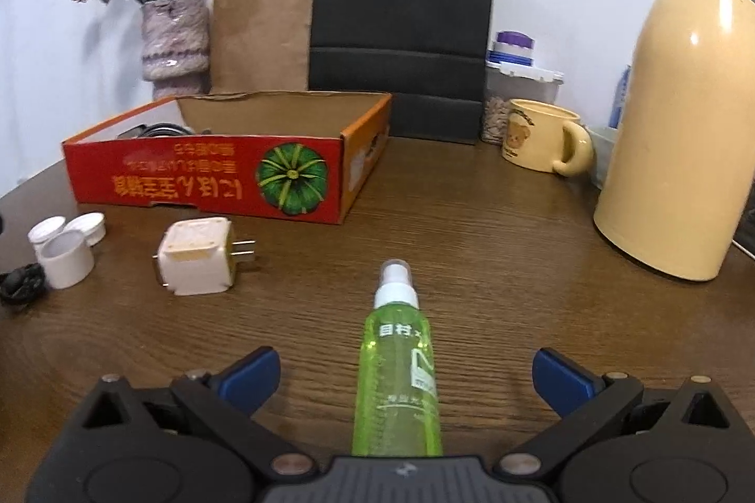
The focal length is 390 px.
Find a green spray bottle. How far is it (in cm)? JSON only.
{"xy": [399, 362], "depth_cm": 11.9}
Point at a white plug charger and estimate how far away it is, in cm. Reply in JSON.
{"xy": [198, 263], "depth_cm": 20.5}
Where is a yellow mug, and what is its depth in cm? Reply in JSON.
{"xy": [541, 138], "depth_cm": 44.4}
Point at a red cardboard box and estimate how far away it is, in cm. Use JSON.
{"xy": [207, 178], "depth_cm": 28.7}
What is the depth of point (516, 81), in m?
0.492
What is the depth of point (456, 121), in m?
0.526
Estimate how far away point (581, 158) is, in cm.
41.3
